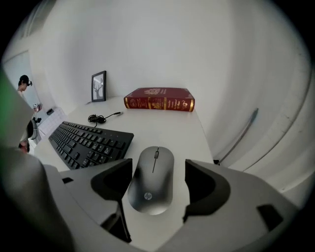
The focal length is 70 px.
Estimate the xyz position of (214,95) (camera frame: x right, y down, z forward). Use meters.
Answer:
(0.325, -0.166, 0.346)

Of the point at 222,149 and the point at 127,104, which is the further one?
the point at 222,149

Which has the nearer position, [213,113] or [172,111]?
[172,111]

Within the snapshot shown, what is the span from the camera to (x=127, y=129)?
0.670 ft

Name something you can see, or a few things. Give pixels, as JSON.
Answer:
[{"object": "keyboard", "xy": [88, 142]}, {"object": "mouse", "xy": [152, 168]}]

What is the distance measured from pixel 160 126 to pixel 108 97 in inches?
19.67

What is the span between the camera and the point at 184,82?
347mm

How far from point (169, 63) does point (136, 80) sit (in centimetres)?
20.4

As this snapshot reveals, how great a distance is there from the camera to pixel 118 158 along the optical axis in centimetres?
11.8

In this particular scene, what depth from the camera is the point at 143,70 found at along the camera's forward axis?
0.347 meters

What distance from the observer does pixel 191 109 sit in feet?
0.833

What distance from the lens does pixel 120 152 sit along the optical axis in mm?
126

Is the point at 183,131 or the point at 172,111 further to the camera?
the point at 172,111

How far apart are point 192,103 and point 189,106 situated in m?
0.012

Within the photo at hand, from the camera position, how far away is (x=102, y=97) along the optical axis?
1.347ft

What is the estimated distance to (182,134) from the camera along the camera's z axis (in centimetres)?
18.6

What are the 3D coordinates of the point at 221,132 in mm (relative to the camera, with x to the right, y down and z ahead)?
(499, 61, 472)

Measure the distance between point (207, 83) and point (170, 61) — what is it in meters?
0.224
